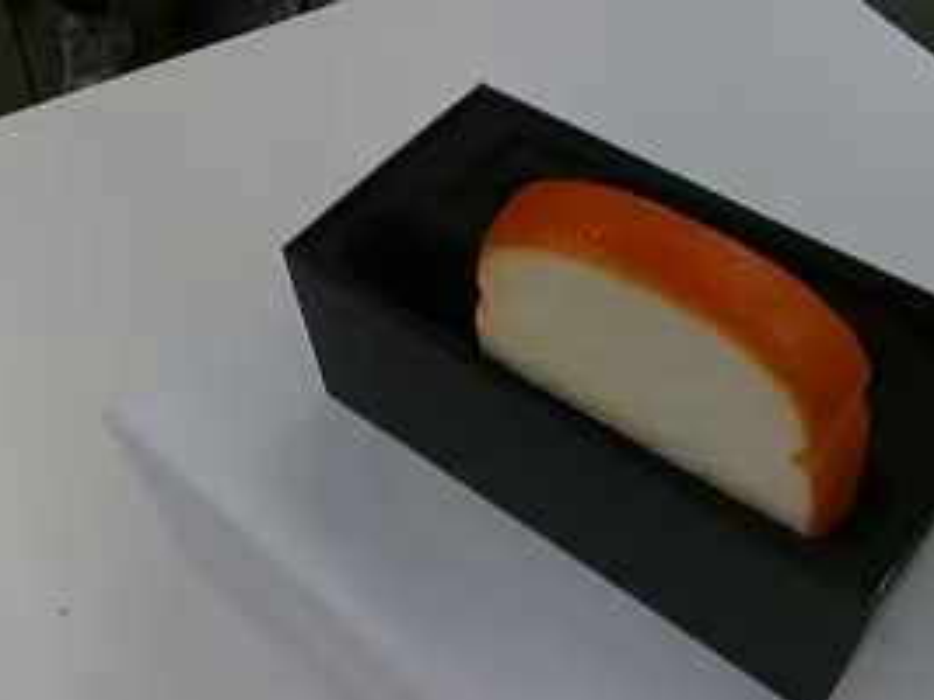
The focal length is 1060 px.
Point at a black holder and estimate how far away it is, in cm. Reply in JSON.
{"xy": [596, 509], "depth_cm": 30.1}
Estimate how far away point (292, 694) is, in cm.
41.9
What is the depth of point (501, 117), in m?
0.345
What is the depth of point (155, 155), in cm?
60.7
